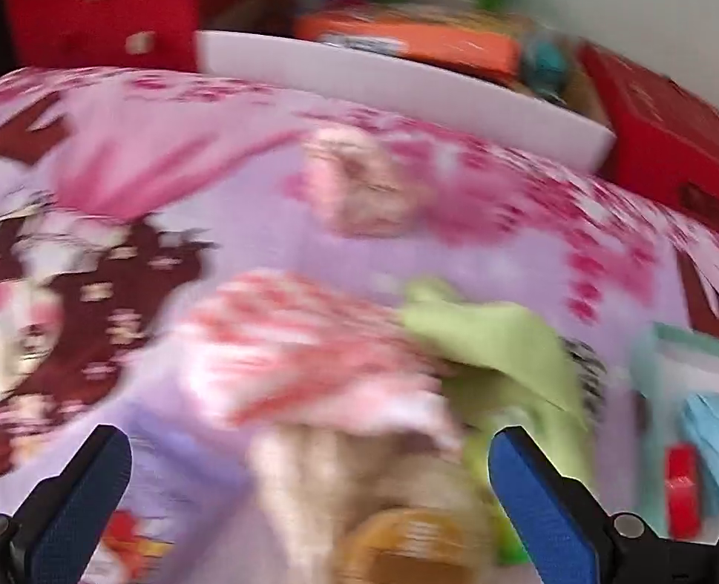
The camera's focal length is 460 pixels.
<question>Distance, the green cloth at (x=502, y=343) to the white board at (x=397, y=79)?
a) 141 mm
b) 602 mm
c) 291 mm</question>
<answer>c</answer>
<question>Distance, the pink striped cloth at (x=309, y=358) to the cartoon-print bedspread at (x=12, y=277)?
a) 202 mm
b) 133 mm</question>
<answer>a</answer>
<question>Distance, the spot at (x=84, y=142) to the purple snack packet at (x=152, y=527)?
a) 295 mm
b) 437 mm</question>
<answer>a</answer>
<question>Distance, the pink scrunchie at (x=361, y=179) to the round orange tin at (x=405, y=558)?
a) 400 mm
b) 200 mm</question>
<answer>b</answer>
